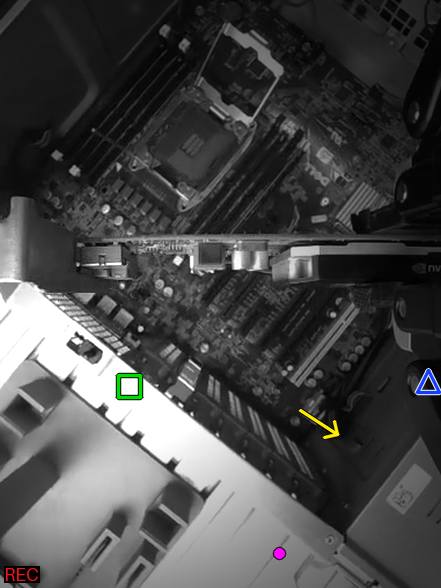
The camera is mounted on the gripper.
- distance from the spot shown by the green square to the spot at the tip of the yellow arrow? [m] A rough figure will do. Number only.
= 0.17
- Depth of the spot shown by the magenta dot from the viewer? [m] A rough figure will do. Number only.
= 0.41
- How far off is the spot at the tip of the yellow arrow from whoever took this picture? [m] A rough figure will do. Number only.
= 0.33
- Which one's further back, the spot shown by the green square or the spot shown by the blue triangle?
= spot shown by the green square
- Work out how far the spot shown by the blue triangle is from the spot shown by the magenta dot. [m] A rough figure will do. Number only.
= 0.39
